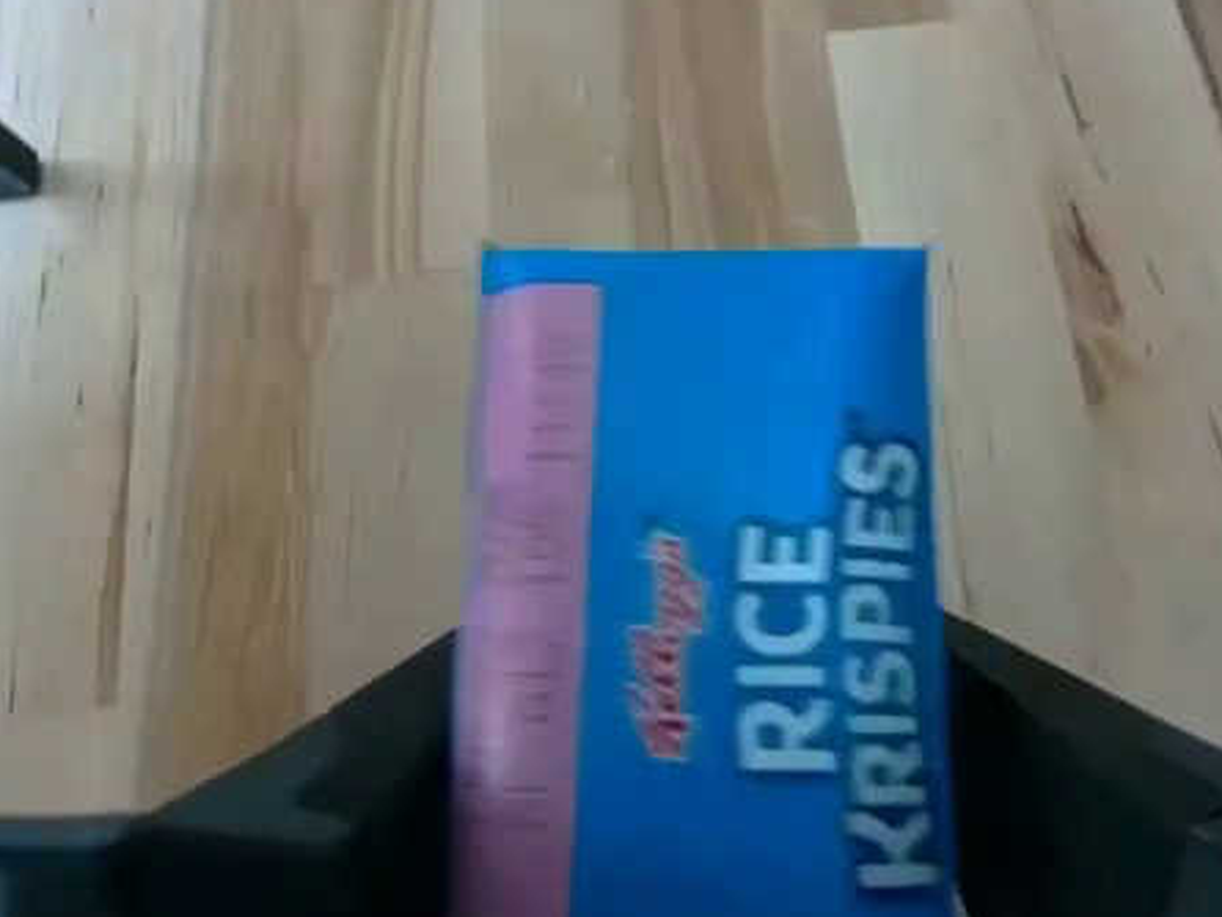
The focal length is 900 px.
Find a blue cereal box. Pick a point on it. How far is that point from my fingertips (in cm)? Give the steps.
Where the fingertips would meet: at (724, 645), depth ≈ 11.0 cm
Blue cereal box: at (705, 830), depth ≈ 6.6 cm
Forward = object depth - fingertip depth = 6.6 - 11.0 = -4.4 cm
Right of the fingertips ≈ -0.5 cm
Down from the fingertips ≈ 0.6 cm
Straight-line distance = √(forward² + right² + down²) = √((-4.4)² + (-0.5)² + 0.6²) = 4.5 cm
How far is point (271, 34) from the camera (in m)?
0.238
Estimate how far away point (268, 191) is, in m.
0.226
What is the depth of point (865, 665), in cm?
6.9
